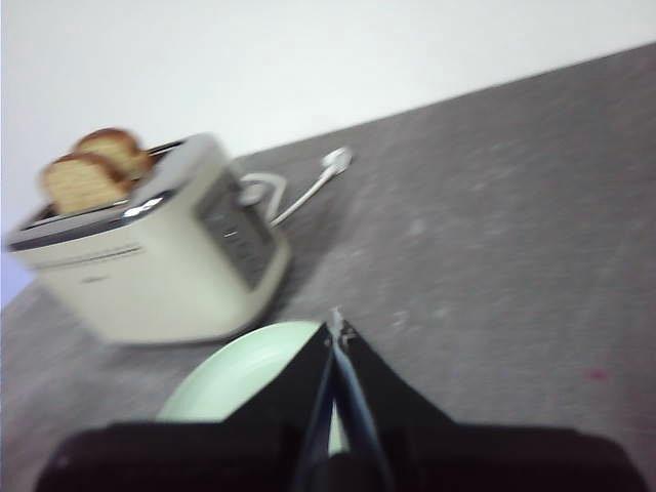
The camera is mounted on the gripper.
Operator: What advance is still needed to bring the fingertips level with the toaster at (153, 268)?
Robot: 10.5in
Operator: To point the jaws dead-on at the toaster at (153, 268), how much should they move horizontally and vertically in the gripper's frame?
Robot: left: 6.5in, down: 3.9in
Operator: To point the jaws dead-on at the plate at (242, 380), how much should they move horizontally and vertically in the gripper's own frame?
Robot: left: 3.4in, down: 7.8in
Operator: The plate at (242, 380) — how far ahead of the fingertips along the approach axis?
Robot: 9.3in
